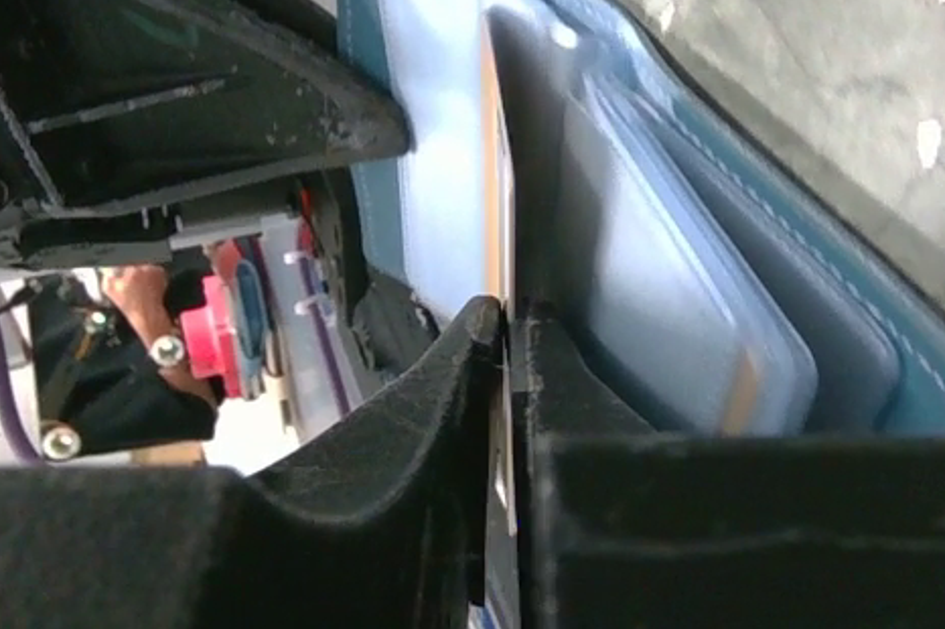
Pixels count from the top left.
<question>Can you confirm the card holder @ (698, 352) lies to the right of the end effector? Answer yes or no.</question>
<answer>Yes</answer>
